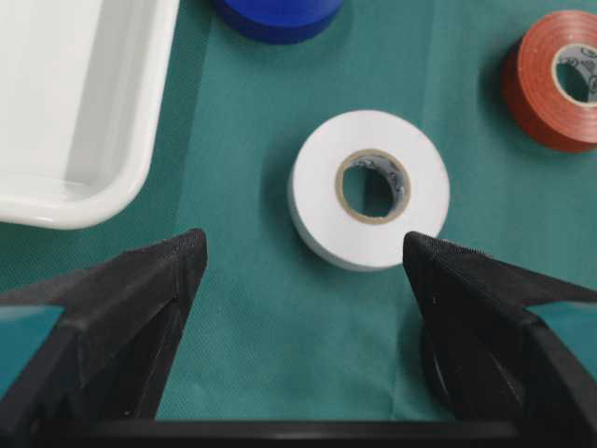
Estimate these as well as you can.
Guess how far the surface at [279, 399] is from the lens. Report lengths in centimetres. 26.6
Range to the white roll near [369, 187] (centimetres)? 29.5
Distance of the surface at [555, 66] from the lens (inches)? 12.8
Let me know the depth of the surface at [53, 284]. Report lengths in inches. 4.5
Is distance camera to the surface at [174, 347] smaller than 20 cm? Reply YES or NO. YES
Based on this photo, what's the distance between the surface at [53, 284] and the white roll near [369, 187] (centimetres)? 20.2
